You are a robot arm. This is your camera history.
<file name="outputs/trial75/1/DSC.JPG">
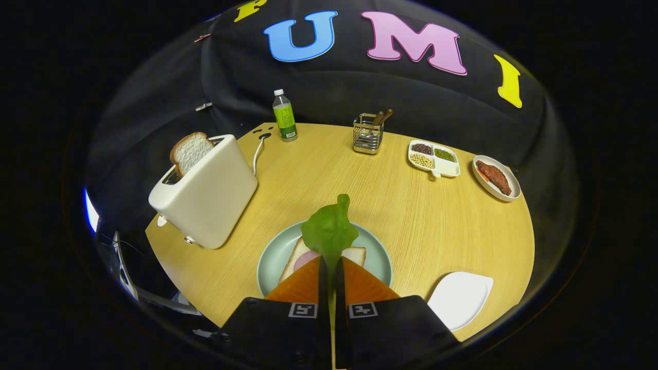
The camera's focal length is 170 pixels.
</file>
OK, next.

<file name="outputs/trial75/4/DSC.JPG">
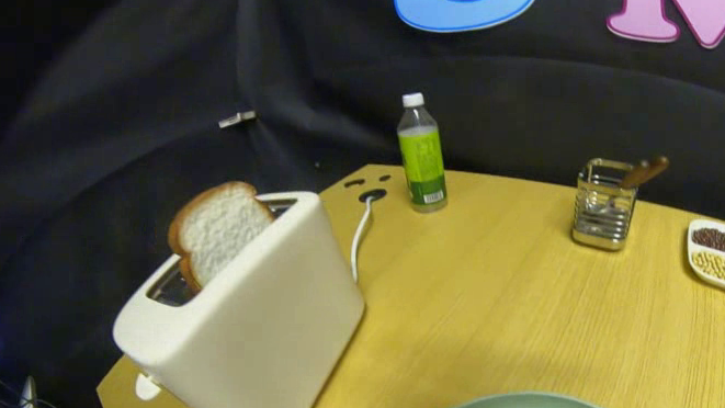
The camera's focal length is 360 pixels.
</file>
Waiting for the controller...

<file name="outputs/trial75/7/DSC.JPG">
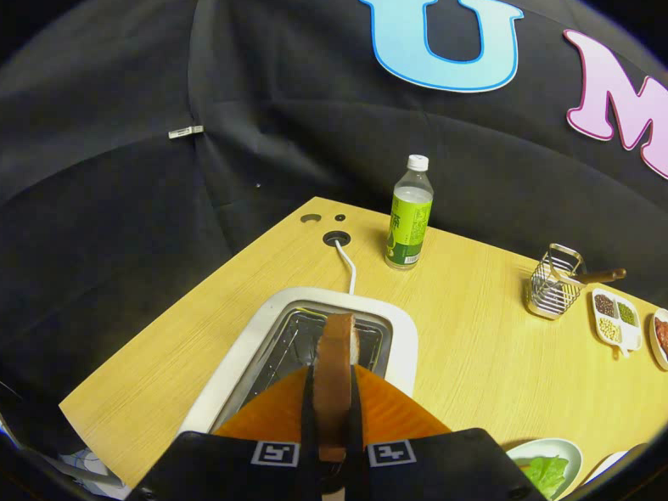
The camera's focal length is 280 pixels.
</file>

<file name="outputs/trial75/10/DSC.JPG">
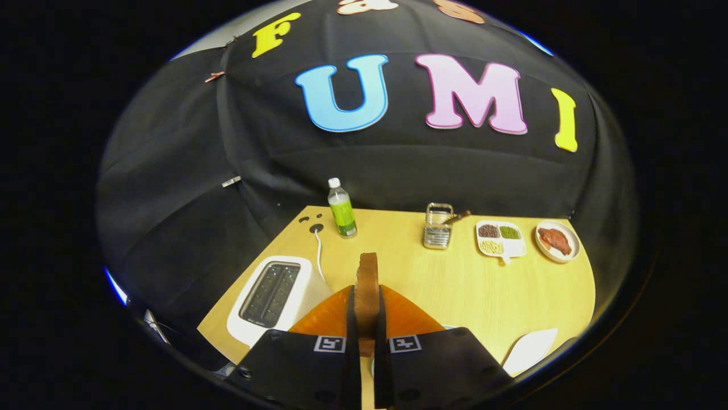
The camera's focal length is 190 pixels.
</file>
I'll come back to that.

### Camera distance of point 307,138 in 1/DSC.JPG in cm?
It's 58.5 centimeters away.

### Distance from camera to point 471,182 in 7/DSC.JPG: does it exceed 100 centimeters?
no

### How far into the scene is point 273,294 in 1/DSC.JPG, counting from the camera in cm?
Roughly 8.1 centimeters from the viewpoint.

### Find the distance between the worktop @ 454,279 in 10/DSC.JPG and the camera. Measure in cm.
It's roughly 39.8 centimeters from the lens.

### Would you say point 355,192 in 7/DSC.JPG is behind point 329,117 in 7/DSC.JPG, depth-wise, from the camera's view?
yes

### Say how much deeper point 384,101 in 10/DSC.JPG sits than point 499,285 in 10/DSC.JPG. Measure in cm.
That's about 15.2 centimeters.

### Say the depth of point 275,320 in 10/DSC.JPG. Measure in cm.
Its depth is about 19.5 centimeters.

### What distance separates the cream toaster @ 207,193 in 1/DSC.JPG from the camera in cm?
Somewhere near 23.8 centimeters.

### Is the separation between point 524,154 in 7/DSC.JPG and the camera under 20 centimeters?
no

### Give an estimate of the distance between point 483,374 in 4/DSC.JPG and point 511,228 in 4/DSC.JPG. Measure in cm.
It's about 28.3 centimeters.

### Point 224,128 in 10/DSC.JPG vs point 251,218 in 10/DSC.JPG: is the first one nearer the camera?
yes

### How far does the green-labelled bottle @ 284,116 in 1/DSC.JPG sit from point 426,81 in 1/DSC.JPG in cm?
About 51.9 centimeters apart.

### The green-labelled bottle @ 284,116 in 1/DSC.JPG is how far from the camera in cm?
Roughly 48.8 centimeters from the viewpoint.

